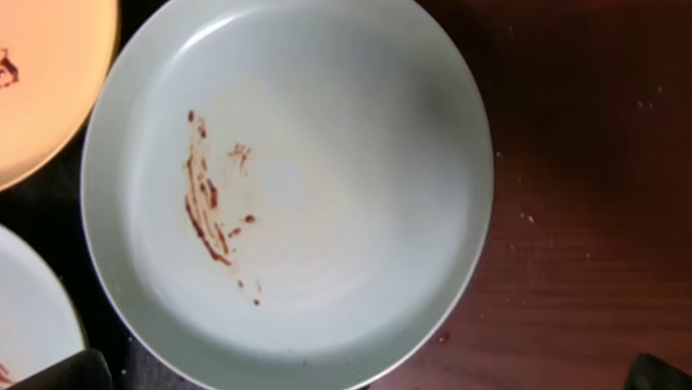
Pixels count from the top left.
The camera sees pixel (584, 280) at a depth of 21.5 cm.
Pixel (633, 333) has a depth from the camera of 21.2 cm.
The distance of pixel (307, 104) from pixel (277, 280) is about 7.5 cm.
In camera coordinates, pixel (173, 35) has a depth of 21.6 cm.
